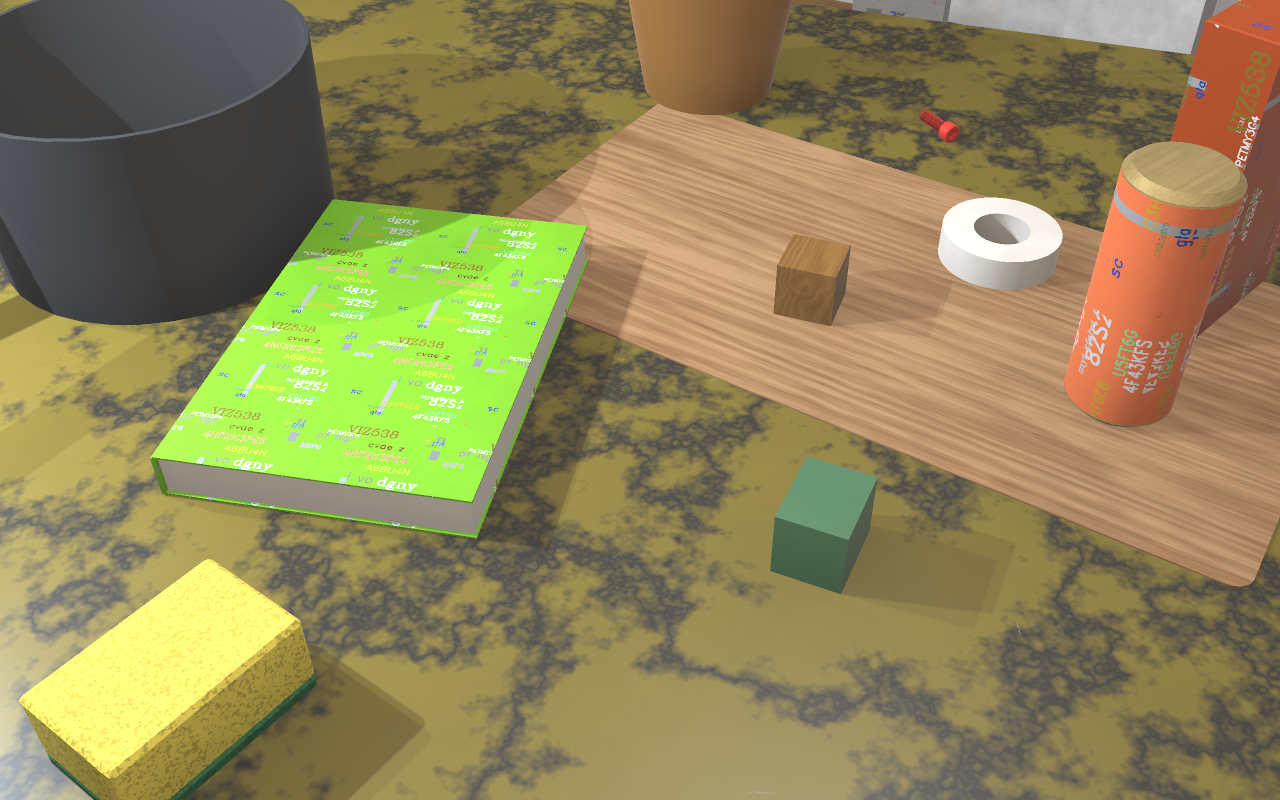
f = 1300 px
- nearest pick (the can located at (x=1152, y=281), the bolt located at (x=941, y=126)): The can
- point (x=1248, y=215)/the sponge located at (x=172, y=689) farther from lens: Point (x=1248, y=215)
- farther from viewpoint the block located at (x=823, y=524) vs point (x=562, y=230): Point (x=562, y=230)
